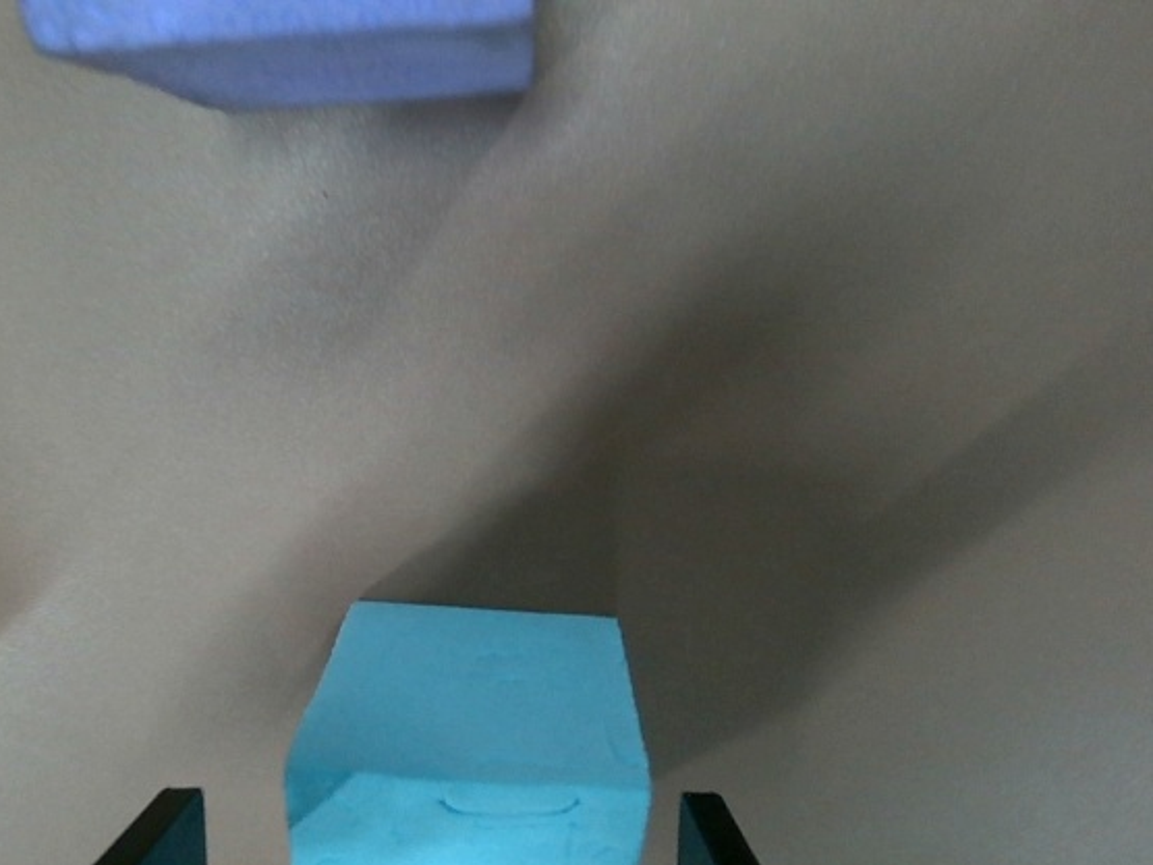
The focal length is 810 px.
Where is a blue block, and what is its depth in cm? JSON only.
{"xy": [469, 778], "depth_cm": 13.1}
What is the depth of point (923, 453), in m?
0.169
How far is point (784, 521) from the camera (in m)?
0.176
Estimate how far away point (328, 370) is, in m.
0.167
